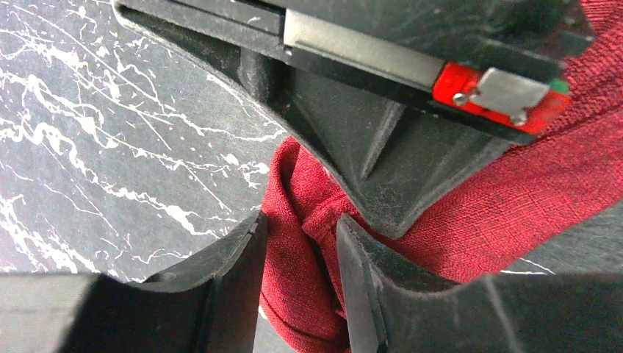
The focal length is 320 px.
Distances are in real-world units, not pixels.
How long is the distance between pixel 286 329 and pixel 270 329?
0.203ft

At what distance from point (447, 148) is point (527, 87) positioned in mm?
40

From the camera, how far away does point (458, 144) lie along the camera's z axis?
0.08m

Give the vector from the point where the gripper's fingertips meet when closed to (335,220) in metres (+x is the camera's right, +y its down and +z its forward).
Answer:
(0.016, 0.001, -0.006)

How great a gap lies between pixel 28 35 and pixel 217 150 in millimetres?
209

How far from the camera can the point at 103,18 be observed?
0.21 metres

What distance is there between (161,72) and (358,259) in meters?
0.17

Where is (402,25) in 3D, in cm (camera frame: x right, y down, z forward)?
(1.4, -2.3, 4.7)

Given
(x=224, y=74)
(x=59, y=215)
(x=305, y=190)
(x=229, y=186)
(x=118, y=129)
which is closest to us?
(x=224, y=74)

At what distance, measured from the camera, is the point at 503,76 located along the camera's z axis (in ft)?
0.15

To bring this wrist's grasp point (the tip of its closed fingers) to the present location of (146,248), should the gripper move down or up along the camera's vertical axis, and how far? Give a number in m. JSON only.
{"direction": "down", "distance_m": 0.037}

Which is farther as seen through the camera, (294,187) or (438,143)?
(294,187)

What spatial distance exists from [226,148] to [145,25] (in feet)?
0.35

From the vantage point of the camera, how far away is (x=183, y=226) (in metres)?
0.22

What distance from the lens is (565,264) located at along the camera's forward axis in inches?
4.71

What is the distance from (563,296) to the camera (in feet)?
0.10

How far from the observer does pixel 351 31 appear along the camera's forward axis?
0.175ft

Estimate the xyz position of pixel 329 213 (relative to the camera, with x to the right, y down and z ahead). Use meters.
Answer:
(0.011, 0.015, 0.142)

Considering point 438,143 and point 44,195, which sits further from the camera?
point 44,195

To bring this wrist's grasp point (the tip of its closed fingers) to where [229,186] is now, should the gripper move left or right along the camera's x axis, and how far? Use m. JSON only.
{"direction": "left", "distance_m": 0.043}

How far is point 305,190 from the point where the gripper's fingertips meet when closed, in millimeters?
14

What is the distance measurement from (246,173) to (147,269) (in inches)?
5.70

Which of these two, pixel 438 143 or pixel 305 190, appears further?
pixel 305 190

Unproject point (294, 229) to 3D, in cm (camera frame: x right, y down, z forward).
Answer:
(-0.5, 2.3, 14.6)

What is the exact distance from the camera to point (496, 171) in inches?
4.09

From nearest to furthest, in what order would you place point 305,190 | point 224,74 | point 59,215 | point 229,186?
point 224,74, point 305,190, point 229,186, point 59,215

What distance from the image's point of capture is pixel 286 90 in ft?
0.31
